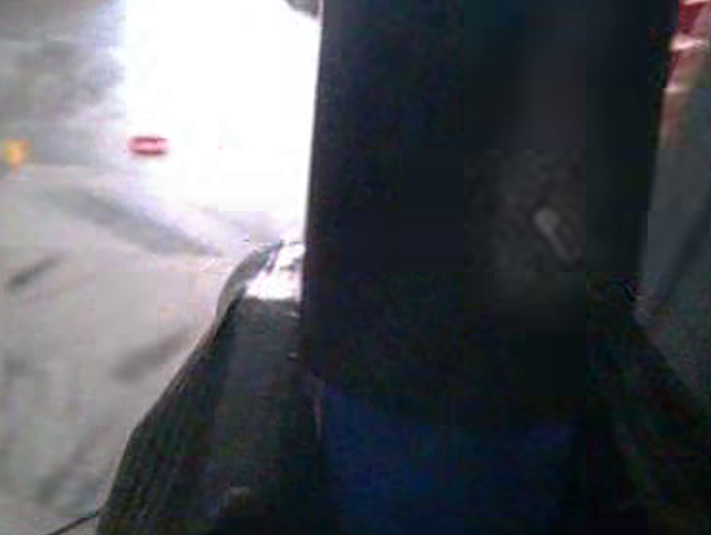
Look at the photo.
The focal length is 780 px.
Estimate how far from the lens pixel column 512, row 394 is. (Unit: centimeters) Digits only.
6
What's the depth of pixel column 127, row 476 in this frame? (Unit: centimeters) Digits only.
6
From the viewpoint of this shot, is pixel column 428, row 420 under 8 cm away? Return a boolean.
true
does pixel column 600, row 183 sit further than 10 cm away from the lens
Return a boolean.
false
